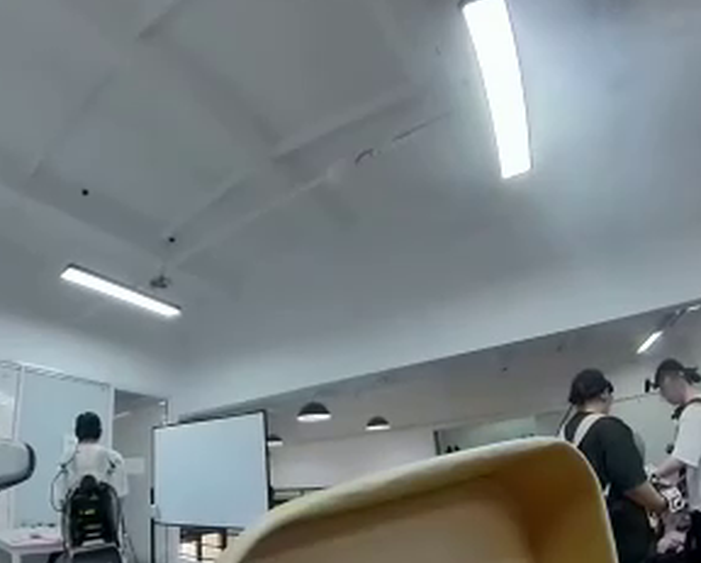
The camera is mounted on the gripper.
(1) Please tell me whether point (215, 503) or point (378, 110) is farther from the camera.
A: point (378, 110)
B: point (215, 503)
Solution: A
(2) Can you tell if point (544, 300) is closer to the camera than point (368, 88)?
A: No
B: Yes
Solution: A
(3) So is point (344, 93) further from the camera than 4 meters, would you say?
A: Yes
B: No
Solution: B
(4) Depth to point (183, 413), please.
A: 2.86 meters
B: 4.25 meters
Solution: B
(5) Checking: how far is point (220, 208) from my camera right now?
A: 5.41 meters
B: 3.63 meters
C: 8.07 meters
D: 12.05 meters
Solution: B
